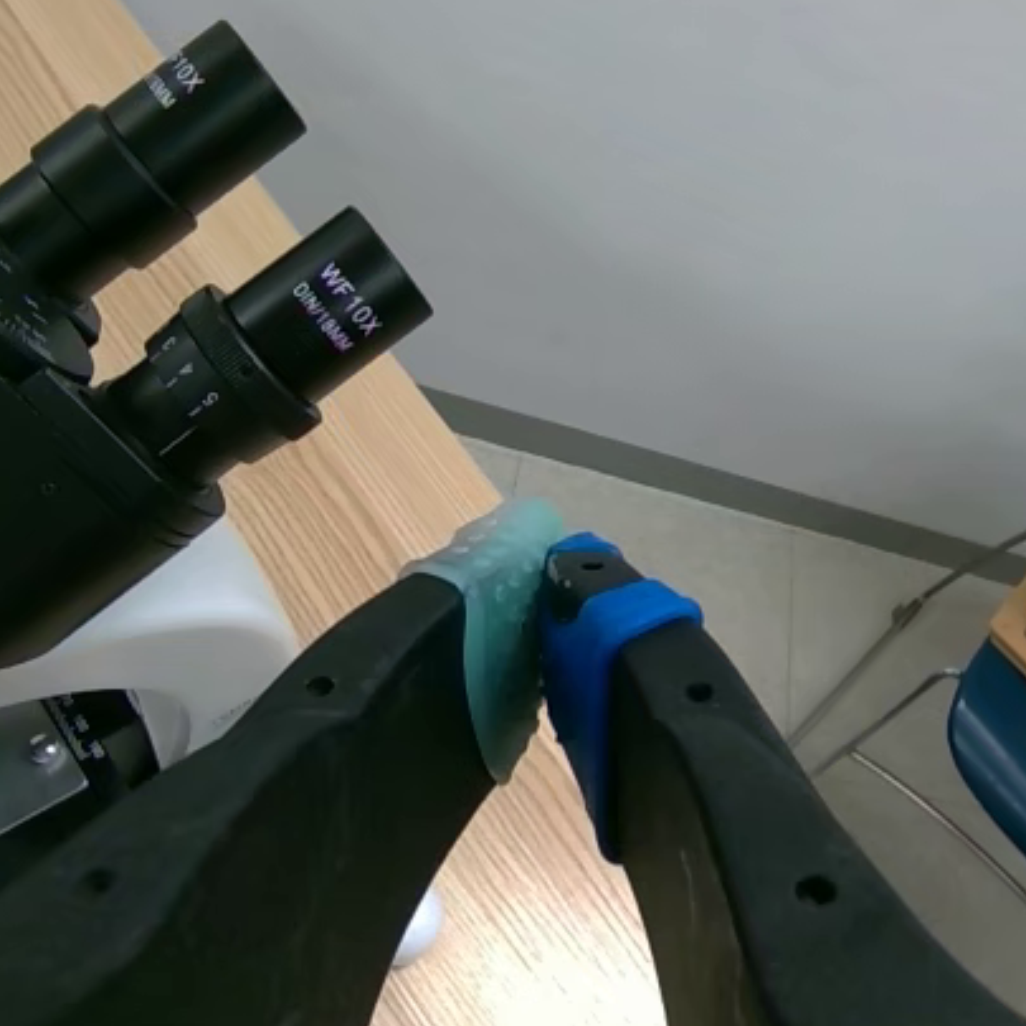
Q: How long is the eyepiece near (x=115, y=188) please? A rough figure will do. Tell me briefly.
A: 0.07 meters or so.
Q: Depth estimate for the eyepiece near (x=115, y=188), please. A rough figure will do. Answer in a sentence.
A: It's 0.21 meters away.
